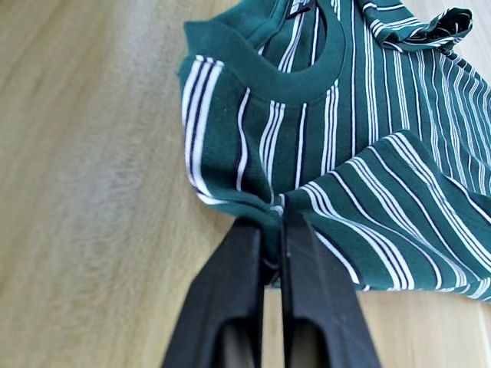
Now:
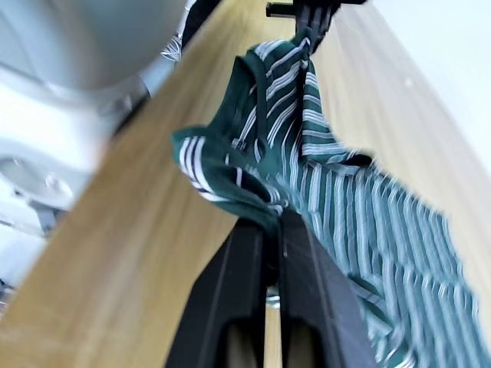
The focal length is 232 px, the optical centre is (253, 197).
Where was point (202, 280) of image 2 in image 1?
on the gripper
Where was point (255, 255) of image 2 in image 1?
on the gripper
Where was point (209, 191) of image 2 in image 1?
moved
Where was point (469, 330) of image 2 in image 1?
out of view
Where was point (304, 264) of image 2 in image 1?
on the gripper
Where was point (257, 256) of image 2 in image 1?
on the gripper
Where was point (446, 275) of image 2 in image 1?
out of view
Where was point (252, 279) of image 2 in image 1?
on the gripper
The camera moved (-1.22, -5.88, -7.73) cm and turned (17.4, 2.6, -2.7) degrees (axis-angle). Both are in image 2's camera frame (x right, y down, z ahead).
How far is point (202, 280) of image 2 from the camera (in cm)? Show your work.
Match in image 1: it moves with the camera, so can't triangulate
Depth by eye ≈ 6.3 cm
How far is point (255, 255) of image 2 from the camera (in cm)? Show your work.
Match in image 1: it moves with the camera, so can't triangulate
Depth by eye ≈ 6.7 cm
